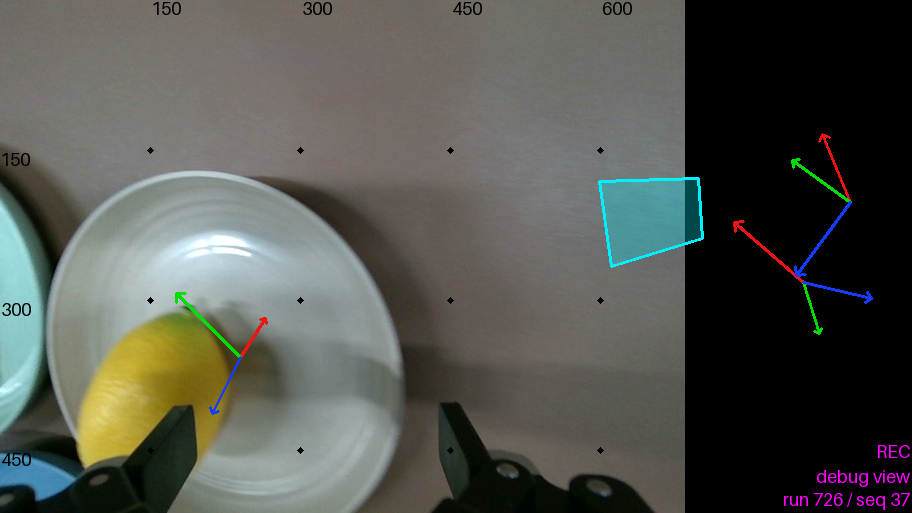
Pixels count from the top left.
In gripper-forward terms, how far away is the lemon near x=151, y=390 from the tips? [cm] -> 1.8cm
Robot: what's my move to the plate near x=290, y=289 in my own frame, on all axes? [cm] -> 1.6cm to the left; 3.8cm up; 4.9cm forward
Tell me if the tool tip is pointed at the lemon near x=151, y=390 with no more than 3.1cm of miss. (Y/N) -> N
